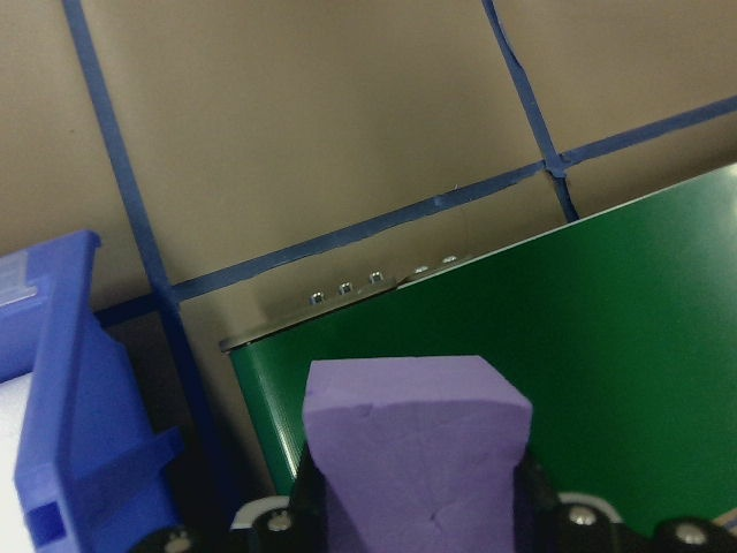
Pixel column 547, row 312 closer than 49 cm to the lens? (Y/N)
Y
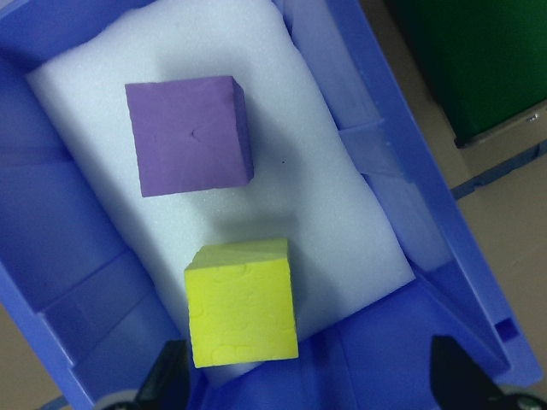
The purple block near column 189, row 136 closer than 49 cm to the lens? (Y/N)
Y
